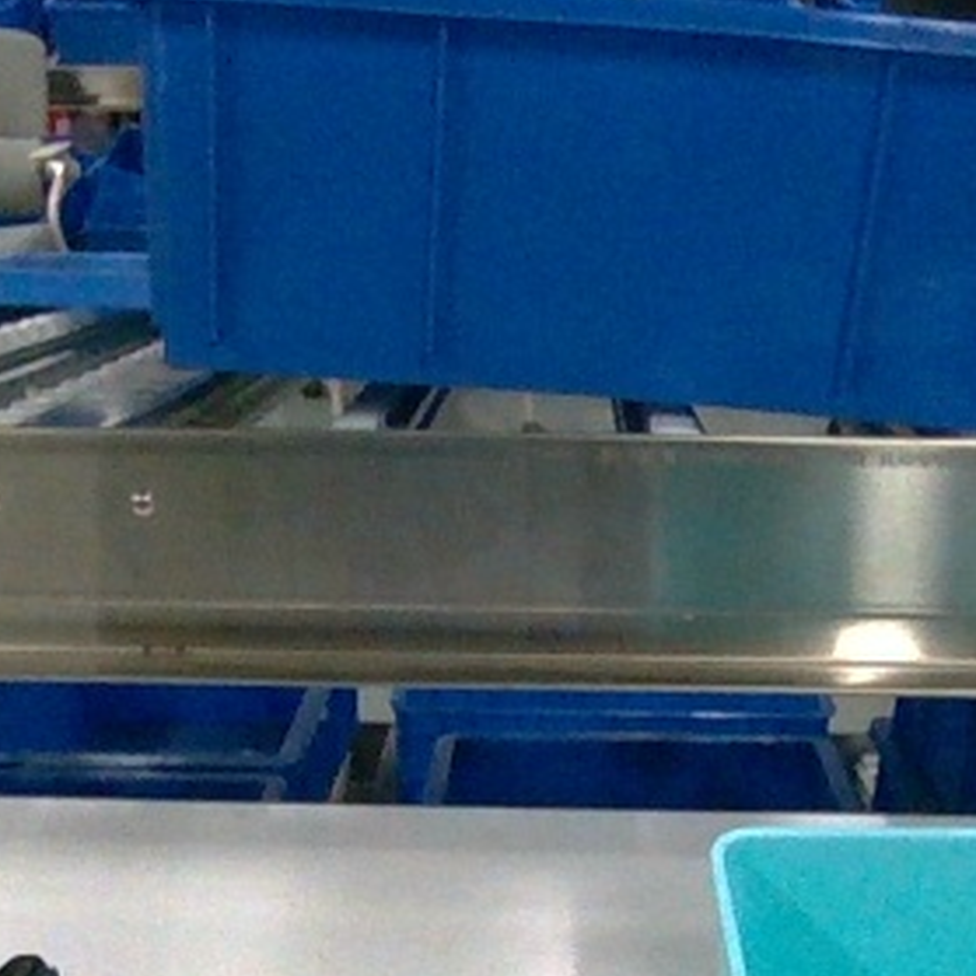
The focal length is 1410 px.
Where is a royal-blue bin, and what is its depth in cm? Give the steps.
Pixel: (897, 229)
Opposite edges: (637, 396), (669, 5)
Apparent size = √((669 - 637)² + (396 - 5)²) = 392 px
True size ≈ 16.5 cm
Distance from the camera = focal length · true size / apparent size = 1410 · 16.5 / 392 = 59.3 cm
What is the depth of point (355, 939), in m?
0.533
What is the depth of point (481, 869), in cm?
57.2
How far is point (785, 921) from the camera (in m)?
0.428
